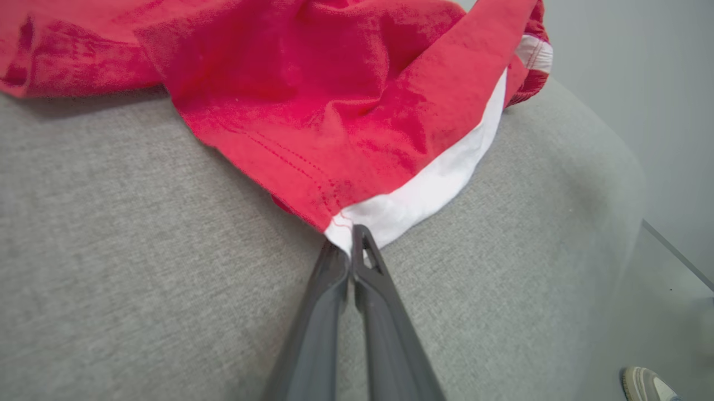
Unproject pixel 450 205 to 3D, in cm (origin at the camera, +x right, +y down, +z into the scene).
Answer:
(5.3, -0.5, 15.7)

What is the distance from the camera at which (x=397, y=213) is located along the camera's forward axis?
0.122 m

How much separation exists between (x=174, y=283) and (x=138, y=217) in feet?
0.088

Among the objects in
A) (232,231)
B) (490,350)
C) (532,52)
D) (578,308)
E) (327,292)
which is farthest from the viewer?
(532,52)

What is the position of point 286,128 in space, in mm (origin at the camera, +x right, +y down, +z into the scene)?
(-32, -38, 123)

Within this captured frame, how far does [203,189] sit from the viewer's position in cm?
10.4

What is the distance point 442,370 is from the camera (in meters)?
0.110

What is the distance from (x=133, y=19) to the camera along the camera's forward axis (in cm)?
12.7

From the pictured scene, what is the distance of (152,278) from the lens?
8.3 centimetres

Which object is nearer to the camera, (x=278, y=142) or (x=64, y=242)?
(x=64, y=242)

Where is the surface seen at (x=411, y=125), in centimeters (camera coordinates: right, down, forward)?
(2.8, -4.6, 14.0)

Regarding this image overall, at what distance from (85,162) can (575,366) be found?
23.6 centimetres

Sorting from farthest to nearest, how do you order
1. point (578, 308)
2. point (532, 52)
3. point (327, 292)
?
point (532, 52) > point (578, 308) > point (327, 292)

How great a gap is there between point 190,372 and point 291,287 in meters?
0.039

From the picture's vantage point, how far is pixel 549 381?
4.93 inches

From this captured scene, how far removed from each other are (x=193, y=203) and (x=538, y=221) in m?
0.202

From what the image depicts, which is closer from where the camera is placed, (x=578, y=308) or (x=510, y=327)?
(x=510, y=327)

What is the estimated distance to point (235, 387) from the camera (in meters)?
0.080

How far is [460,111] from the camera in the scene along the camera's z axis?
14.6cm

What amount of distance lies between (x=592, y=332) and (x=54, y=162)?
266mm

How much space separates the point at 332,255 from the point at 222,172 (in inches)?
2.42

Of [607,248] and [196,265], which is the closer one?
[196,265]

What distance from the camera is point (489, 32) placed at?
16.2 centimetres
